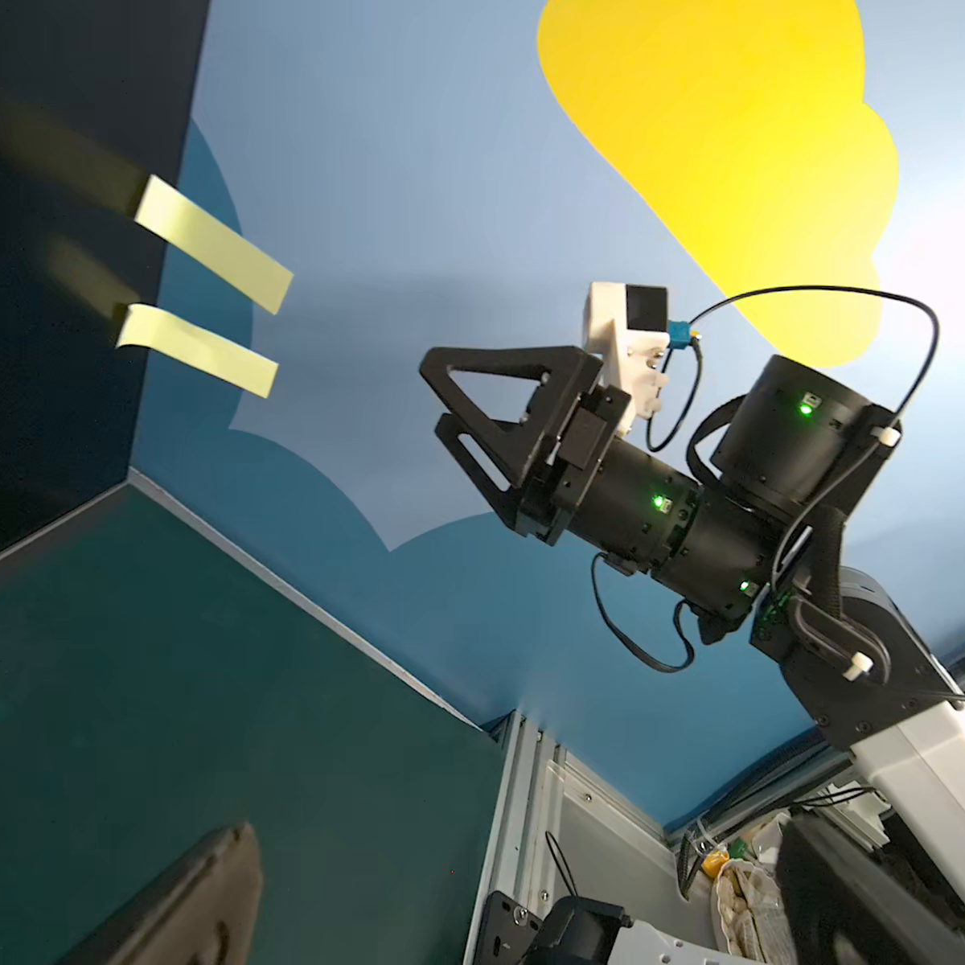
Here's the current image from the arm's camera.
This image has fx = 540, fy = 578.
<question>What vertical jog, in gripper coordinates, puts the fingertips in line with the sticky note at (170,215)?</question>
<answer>94 millimetres up</answer>
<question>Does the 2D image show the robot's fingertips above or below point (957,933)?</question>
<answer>above</answer>
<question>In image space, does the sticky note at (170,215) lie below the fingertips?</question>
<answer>no</answer>
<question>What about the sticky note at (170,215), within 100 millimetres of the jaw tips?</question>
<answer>no</answer>
